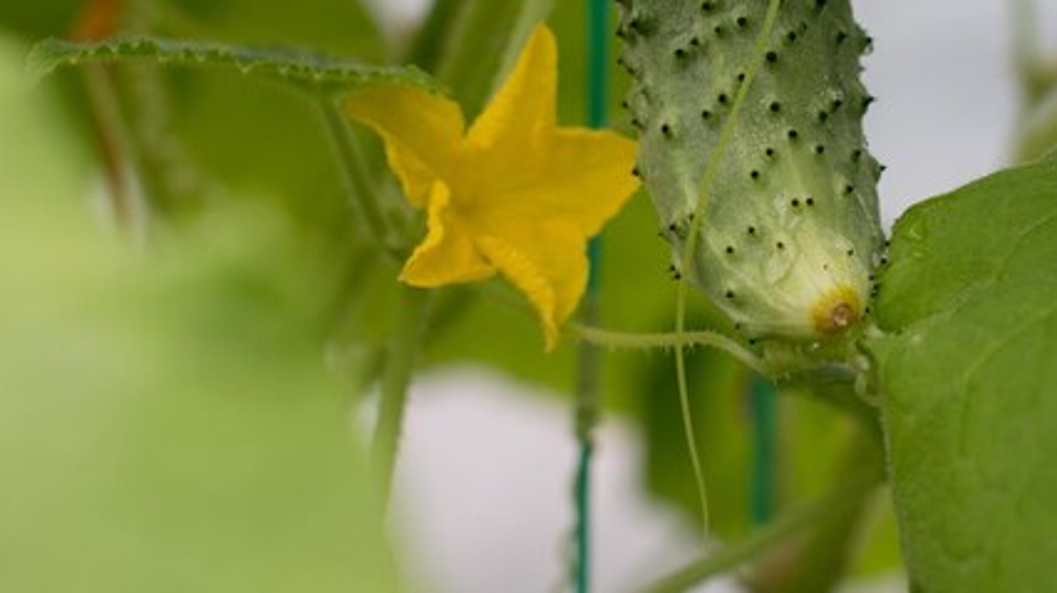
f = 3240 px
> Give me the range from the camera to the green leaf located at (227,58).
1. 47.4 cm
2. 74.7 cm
1. 47.4 cm
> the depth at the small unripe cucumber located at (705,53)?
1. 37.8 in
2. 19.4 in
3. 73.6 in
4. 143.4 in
2. 19.4 in
